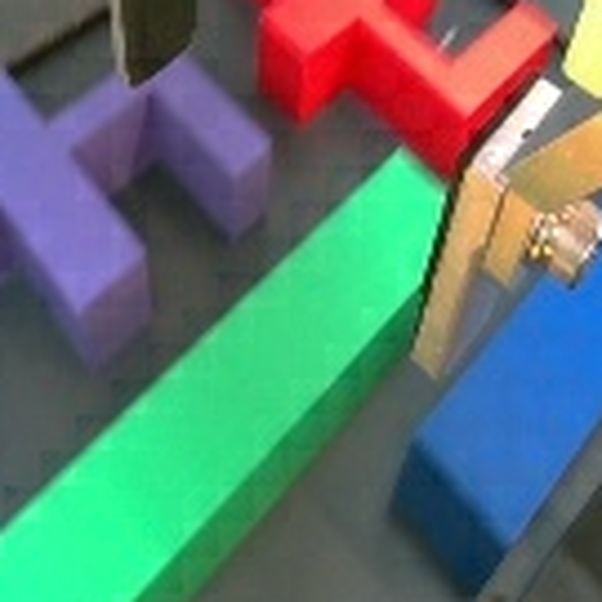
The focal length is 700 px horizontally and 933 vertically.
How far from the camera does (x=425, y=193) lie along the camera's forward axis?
0.871 ft

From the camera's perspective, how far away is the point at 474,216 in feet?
0.362

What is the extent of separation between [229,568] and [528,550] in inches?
4.03

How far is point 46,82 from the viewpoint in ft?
1.068

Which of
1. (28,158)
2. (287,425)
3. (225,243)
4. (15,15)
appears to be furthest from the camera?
(15,15)

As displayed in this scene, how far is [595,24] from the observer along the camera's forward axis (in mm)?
97

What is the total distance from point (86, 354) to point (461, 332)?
6.48 inches

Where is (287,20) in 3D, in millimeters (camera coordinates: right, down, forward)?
(-6, -94, 314)

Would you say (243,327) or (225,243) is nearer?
(243,327)

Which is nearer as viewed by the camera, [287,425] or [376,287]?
[287,425]

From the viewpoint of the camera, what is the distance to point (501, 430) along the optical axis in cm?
22.2

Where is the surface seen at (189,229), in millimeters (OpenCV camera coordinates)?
(-48, -23, 294)

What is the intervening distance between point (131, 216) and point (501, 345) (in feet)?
0.508

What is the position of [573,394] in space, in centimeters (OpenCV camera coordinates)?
(8.7, 2.3, 23.1)

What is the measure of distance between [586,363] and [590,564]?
0.049 meters

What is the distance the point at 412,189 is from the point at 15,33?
0.193 m

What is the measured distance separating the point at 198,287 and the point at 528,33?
173 mm

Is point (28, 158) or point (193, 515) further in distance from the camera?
point (28, 158)

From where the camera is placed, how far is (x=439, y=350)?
129mm

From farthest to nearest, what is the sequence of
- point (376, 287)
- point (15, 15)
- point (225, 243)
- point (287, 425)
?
point (15, 15)
point (225, 243)
point (376, 287)
point (287, 425)

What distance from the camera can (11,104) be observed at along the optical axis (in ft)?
0.906

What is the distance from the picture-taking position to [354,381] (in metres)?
0.244

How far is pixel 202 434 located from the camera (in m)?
0.211
